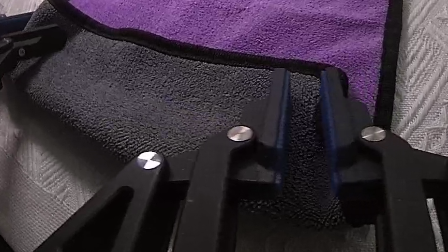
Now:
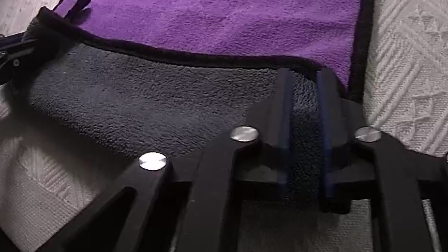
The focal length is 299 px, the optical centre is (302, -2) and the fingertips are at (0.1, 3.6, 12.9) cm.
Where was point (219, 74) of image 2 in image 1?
[242, 73]
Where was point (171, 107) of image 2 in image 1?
[187, 108]
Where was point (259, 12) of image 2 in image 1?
[281, 5]
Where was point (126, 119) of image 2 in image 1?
[136, 123]
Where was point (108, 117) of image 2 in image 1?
[116, 119]
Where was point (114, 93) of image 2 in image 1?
[122, 89]
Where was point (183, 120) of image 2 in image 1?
[201, 126]
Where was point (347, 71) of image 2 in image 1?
[377, 73]
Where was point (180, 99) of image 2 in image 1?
[197, 100]
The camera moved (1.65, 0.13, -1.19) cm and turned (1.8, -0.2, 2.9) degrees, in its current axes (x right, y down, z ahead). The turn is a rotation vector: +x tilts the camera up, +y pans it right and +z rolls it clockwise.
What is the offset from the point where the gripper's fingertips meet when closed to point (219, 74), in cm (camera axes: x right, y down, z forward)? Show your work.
Same point in image 1: (242, 73)
Lens distortion: small
With the camera's turn undone = (242, 73) rotated by (-1.8, 0.2, -2.9) degrees = (247, 86)
Shift in x = 247 − 219 = 28 px
Pixels from centre = 247 − 302 = -55 px
Depth = (focal length × move right − pixels from centre × move ahead) ÷ shift = (299 × 1.65 − (-55) × (-1.19)) ÷ 28 = (493.35 − 65.45) ÷ 28 = 427.9 ÷ 28 = 15.3 cm
Right of the camera ≈ -4.5 cm
Down from the camera ≈ 4.1 cm
Offset = (right, down, depth) − fingertips = (-4.5, 4.1, 15.3) − (0.1, 3.6, 12.9) = (-4.6, 0.5, 2.4) cm
Between the fingers? no
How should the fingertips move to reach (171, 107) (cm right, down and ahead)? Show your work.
Same point in image 1: (187, 108)
Lens distortion: too large to triangulate
Depth ≈ 13.6 cm
Right of the camera ≈ -6.8 cm
Down from the camera ≈ 5.6 cm
Offset = (right, down, depth) − fingertips = (-6.8, 5.6, 13.6) − (0.1, 3.6, 12.9) = (-6.9, 2.0, 0.7) cm
Between the fingers? no
